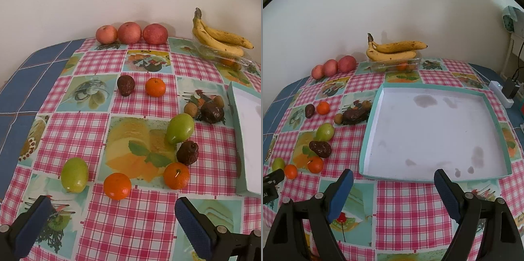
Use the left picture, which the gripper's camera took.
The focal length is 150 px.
Say which is nearer to the lens: the dark brown fruit at (187,153) or the surface at (68,74).
the dark brown fruit at (187,153)
Is the camera more than 0.02 metres away from the surface at (219,251)? True or false?
true
What is the distance between the camera and the green fruit at (74,175)?
around 0.175 metres
Please report the distance between the lens and the surface at (141,236).
around 0.154 metres
distance from camera to the surface at (141,164)?
around 0.213 metres
Can you tell me whether the surface at (38,119) or the surface at (187,195) is closer to the camera?
the surface at (187,195)
the camera and the surface at (211,62) more than 0.2 metres apart? True or false?
true
